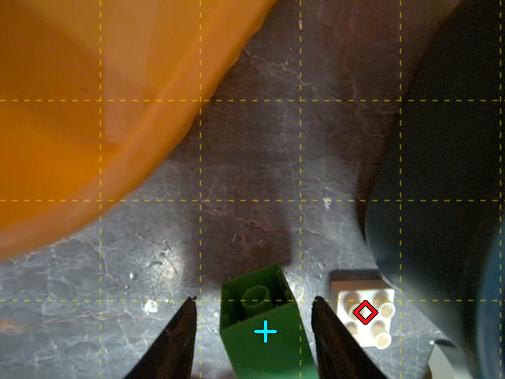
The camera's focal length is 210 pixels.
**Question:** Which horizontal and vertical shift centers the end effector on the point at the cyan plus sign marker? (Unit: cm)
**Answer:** right: 0.5, then down: 0.1

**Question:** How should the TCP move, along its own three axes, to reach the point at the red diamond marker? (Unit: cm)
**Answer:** right: 5.8, then down: 1.6, then forward: 0.9

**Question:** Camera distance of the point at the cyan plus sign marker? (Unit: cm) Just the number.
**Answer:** 8.7

